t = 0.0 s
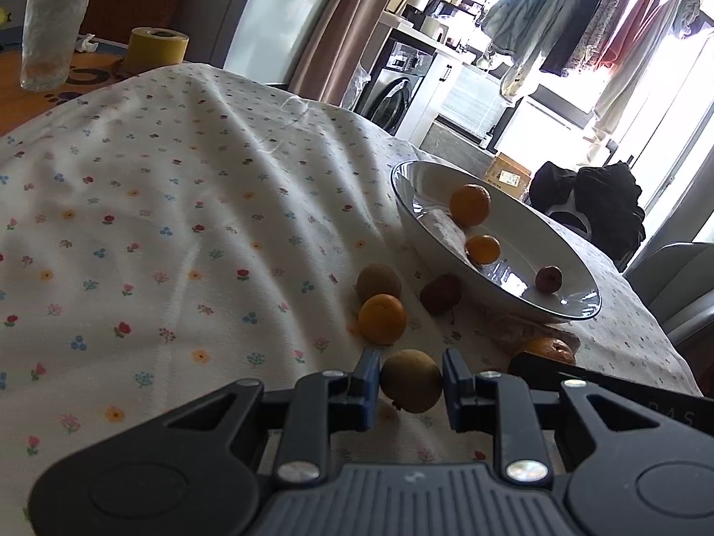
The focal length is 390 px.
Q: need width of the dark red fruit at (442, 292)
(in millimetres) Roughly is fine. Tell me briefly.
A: The dark red fruit at (442, 292): about 28 mm.
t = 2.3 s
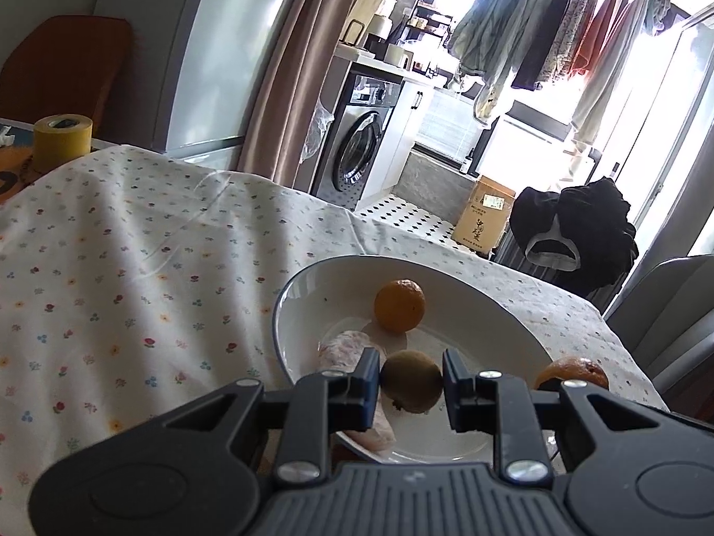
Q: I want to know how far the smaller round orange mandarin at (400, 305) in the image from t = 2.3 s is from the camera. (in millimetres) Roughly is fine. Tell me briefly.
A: The depth is 282 mm.
